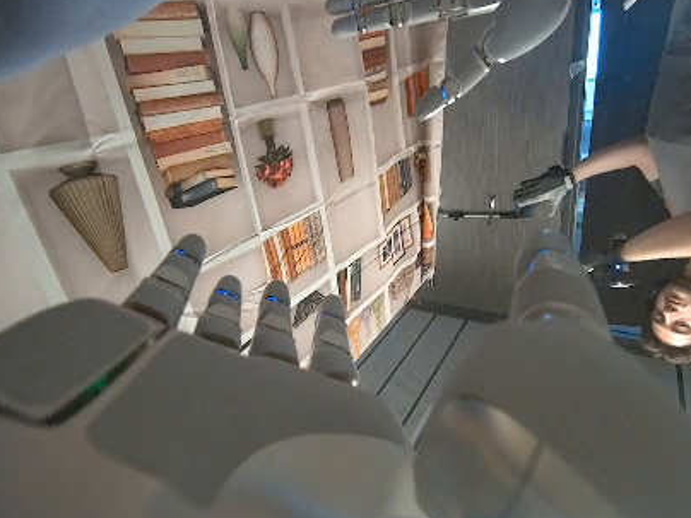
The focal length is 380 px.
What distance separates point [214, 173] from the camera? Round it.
About 0.62 m.
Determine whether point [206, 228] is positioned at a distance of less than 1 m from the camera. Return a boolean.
true
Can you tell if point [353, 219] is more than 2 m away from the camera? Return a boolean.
false
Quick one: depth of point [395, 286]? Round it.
It's about 1.15 m away.
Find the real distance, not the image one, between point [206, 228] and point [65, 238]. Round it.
That's roughly 0.19 m.
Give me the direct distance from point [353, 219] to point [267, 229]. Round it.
~0.28 m
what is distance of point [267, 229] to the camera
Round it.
Approximately 0.72 m.
